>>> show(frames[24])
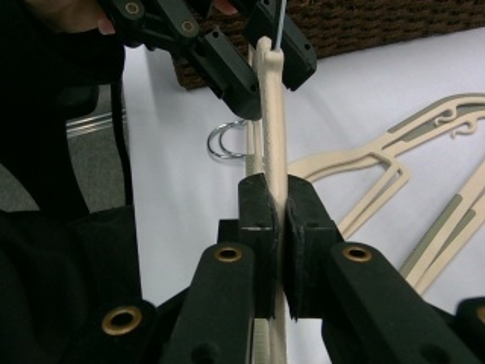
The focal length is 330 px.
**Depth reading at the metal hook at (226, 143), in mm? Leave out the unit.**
305

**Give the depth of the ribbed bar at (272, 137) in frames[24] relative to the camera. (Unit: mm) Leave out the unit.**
89

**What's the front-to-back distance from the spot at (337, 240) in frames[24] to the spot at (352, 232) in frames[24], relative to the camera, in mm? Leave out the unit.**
158

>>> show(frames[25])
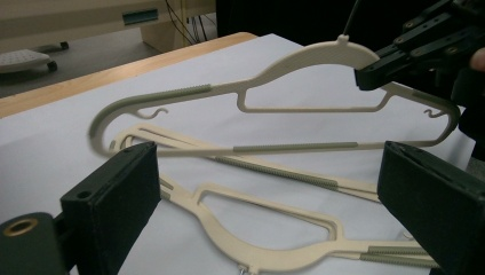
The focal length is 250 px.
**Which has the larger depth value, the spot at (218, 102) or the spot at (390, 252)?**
spot at (218, 102)

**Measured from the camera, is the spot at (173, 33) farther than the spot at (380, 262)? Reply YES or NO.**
YES

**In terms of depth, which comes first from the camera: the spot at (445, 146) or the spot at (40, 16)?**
spot at (445, 146)

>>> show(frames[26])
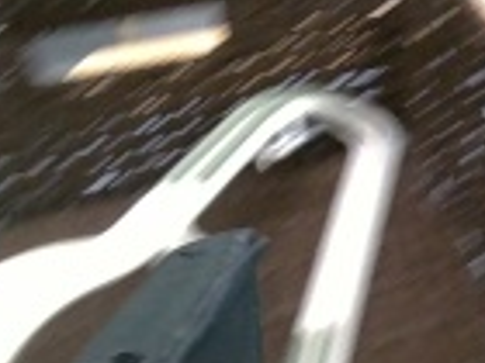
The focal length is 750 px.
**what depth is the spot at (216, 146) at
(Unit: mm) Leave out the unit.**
374

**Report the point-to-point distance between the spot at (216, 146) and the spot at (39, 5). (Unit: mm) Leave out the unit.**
97

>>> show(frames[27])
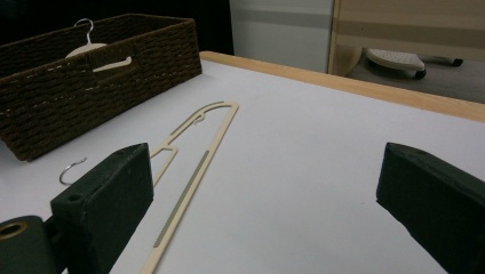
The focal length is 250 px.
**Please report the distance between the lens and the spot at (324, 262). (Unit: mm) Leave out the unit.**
218

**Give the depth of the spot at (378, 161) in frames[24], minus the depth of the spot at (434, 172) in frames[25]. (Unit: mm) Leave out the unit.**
203

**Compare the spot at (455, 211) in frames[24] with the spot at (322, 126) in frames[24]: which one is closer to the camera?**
spot at (455, 211) in frames[24]

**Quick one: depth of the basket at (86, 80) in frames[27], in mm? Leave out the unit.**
400

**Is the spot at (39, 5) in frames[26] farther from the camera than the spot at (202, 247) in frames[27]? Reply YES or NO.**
YES

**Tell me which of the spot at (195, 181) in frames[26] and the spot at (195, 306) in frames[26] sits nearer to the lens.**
spot at (195, 306) in frames[26]

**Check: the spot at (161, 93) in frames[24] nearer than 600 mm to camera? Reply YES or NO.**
YES

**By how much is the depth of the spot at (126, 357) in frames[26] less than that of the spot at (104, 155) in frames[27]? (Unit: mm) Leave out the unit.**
300

